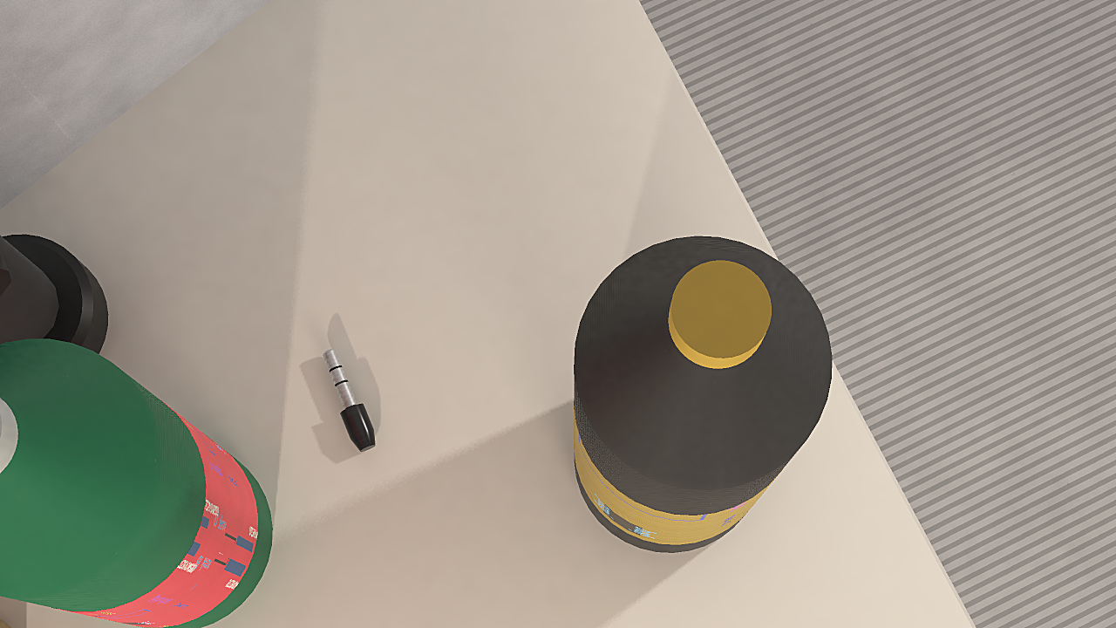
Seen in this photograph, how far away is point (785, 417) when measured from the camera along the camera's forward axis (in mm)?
590

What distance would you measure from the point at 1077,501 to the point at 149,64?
106.4cm

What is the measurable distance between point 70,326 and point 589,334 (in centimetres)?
31.6

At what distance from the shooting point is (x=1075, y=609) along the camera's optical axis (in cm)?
161.4

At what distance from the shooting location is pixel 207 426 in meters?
0.845

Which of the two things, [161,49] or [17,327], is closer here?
[17,327]

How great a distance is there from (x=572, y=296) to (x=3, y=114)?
271mm

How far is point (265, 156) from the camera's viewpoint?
87.4cm

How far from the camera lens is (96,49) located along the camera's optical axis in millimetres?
809

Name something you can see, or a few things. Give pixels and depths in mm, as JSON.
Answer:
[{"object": "bottle", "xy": [693, 389], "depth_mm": 564}]

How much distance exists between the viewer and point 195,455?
0.674 metres

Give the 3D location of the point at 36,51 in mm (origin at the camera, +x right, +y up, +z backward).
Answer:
(-224, 113, -773)

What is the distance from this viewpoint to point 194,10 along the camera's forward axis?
0.845 meters

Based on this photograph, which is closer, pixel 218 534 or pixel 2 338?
pixel 218 534

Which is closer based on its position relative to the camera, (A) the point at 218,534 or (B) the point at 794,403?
(B) the point at 794,403

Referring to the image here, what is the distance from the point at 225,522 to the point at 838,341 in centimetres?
102.8

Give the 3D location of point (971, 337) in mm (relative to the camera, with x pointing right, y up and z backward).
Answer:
(384, -21, -1670)

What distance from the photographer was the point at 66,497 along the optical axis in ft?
1.877
